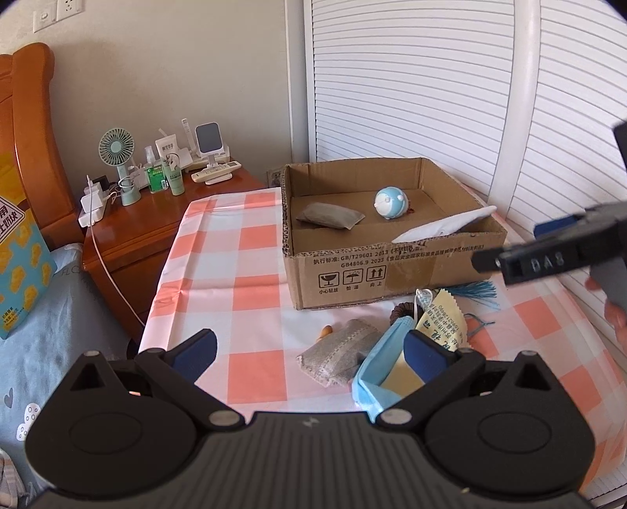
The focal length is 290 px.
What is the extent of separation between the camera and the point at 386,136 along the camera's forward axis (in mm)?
722

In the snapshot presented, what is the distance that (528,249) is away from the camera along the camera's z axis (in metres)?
0.13

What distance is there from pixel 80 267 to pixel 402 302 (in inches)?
25.89

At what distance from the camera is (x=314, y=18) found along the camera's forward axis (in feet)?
2.37

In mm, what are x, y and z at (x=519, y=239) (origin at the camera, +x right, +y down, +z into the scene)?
(347, -39, 391)

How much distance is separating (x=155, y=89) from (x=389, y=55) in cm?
69.1

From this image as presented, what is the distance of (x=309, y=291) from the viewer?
0.29 metres

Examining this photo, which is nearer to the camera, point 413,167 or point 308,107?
point 413,167

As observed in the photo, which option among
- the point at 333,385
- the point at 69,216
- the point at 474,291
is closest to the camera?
the point at 333,385

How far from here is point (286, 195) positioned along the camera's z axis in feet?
1.29

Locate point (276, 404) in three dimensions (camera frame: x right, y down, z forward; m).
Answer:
(-0.029, 0.124, 0.236)

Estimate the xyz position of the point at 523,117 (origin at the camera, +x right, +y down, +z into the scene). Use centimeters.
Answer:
(36.6, -25.0, 35.1)

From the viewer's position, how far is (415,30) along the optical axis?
1.554 ft

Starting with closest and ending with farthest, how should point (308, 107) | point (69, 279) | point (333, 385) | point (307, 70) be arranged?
point (333, 385)
point (69, 279)
point (307, 70)
point (308, 107)

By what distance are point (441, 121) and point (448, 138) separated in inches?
1.61

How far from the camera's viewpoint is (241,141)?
3.163ft

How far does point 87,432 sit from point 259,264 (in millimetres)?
338

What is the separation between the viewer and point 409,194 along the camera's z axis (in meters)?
0.48

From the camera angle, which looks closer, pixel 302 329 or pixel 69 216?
pixel 302 329

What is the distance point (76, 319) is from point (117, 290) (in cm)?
13.7

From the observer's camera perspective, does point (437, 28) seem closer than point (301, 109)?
Yes

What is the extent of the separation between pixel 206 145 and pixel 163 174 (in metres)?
0.14

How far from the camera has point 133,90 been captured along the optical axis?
2.153ft
